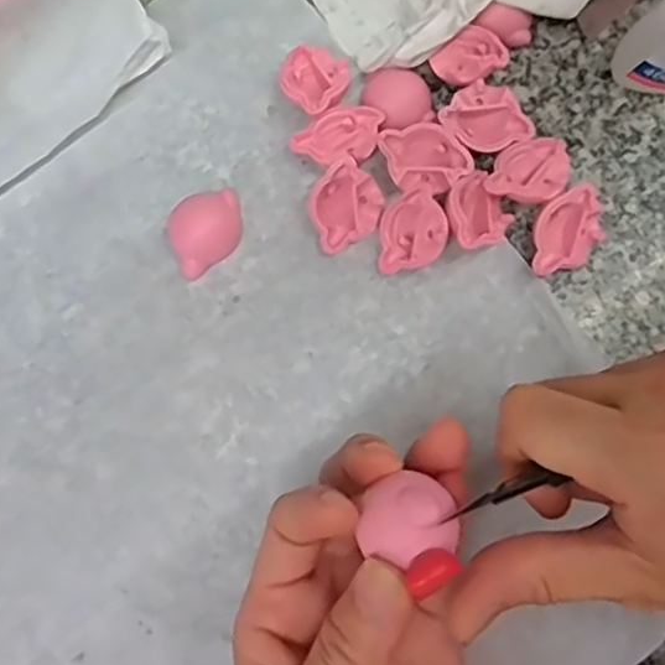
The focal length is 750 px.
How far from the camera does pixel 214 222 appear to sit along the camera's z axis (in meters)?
0.302

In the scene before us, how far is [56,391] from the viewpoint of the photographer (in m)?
0.305

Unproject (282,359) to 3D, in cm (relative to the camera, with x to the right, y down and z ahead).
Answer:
(-2.0, 1.0, 30.2)

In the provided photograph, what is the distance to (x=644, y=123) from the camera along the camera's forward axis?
30.6 centimetres

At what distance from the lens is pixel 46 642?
11.69 inches

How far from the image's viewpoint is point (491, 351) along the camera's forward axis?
0.298 metres

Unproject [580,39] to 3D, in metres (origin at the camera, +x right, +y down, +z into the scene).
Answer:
(0.107, -0.127, 0.309)

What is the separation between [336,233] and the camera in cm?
29.9

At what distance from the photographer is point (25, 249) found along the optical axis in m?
0.312

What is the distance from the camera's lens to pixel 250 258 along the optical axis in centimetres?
30.8

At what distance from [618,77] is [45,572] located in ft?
1.000

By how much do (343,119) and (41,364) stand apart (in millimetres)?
158

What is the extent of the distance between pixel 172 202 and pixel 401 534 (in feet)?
0.571

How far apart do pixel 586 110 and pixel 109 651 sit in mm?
287

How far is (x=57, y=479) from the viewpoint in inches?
11.84

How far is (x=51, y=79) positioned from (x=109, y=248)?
2.87 inches

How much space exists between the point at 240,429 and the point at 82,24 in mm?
178

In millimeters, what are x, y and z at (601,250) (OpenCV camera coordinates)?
(110, -35, 302)
